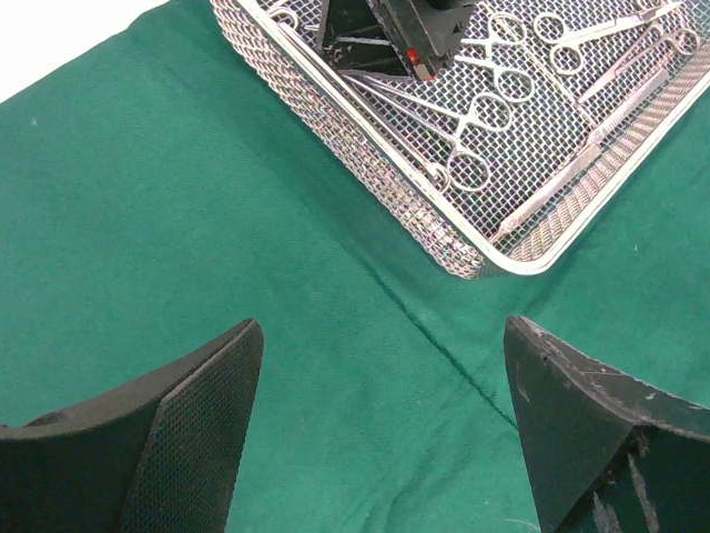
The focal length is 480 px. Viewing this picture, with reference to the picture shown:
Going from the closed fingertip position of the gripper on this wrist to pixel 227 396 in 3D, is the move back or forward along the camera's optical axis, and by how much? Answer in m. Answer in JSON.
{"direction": "back", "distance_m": 0.033}

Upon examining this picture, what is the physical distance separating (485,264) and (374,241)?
77mm

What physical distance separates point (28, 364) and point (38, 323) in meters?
0.021

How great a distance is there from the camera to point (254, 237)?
282 mm

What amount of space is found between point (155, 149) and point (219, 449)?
0.221 metres

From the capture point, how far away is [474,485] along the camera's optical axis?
0.274 meters

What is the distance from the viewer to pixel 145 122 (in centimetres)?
28.5

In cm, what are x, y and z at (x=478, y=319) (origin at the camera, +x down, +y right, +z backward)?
(3.3, 7.8, -29.6)

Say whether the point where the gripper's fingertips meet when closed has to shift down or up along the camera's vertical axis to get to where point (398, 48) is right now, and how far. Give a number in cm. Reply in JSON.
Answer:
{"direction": "up", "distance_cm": 12.7}

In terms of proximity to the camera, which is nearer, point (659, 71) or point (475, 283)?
point (475, 283)

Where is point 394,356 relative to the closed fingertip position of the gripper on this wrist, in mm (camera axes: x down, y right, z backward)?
(34, 15, -133)

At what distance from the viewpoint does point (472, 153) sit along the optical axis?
31.2 cm

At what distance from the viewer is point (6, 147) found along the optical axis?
0.269 metres

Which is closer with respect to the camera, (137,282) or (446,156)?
(137,282)

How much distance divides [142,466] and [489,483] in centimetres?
24.8

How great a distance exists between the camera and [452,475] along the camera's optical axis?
0.273m

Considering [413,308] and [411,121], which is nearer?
[413,308]

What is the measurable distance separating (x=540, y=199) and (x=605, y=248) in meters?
0.060

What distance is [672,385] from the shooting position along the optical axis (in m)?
0.312

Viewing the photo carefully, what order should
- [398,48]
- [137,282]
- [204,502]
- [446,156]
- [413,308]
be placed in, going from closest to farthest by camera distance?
1. [204,502]
2. [398,48]
3. [137,282]
4. [413,308]
5. [446,156]

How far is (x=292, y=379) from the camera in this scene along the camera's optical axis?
26.9cm

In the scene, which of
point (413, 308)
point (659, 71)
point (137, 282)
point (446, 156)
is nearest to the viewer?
point (137, 282)

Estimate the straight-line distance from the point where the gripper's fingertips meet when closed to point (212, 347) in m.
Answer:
0.053

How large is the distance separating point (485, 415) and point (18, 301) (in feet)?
0.862

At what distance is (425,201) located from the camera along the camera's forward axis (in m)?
0.242

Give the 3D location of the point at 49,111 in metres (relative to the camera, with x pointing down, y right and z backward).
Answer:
(-0.087, -0.171, -0.277)

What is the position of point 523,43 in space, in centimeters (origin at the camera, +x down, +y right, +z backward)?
(-16.4, 12.4, -34.4)
